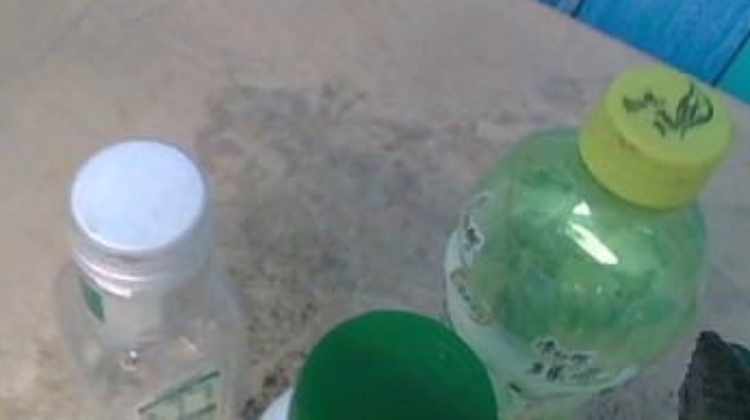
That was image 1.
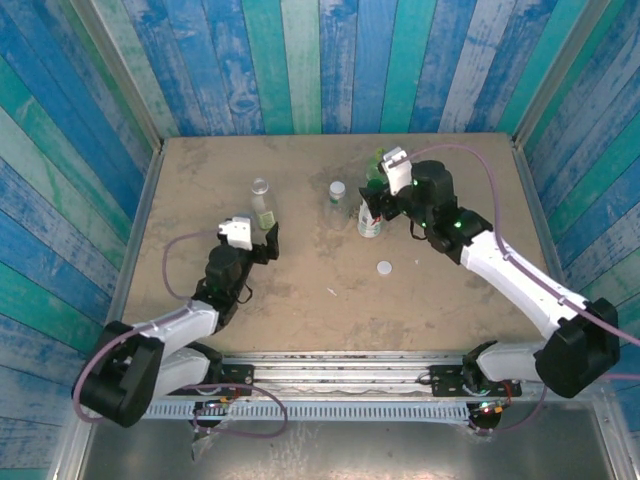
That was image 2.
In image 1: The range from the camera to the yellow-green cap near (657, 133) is 0.19 meters.
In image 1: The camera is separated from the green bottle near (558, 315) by 0.21 meters.
